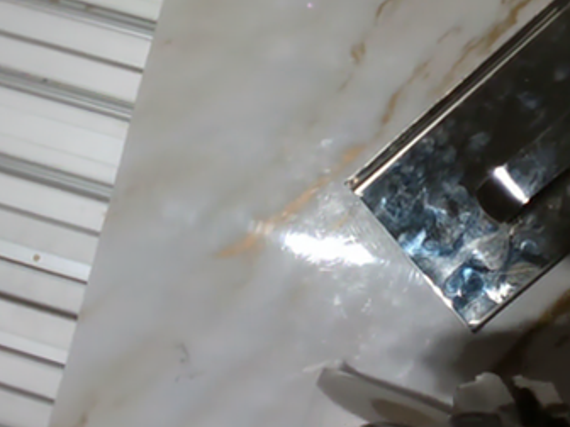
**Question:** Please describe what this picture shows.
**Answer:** The picture shows a shiny metal object resting on a pale, marble-patterned surface with brownish veins, beside a ridged, slatted area and with part of a gripper visible at the bottom.

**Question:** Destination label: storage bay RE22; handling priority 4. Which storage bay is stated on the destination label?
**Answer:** The stated storage bay is RE22.

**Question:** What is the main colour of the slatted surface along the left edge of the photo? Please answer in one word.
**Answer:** White

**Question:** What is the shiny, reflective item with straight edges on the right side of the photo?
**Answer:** It is a flat, polished metal object with a slot or tab on its face, although its exact purpose is unclear.

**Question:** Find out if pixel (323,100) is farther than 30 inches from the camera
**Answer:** no

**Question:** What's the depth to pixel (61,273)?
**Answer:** 16.8 inches

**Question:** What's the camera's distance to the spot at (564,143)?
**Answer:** 12.0 inches

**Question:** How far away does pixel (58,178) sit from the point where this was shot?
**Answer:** 16.9 inches

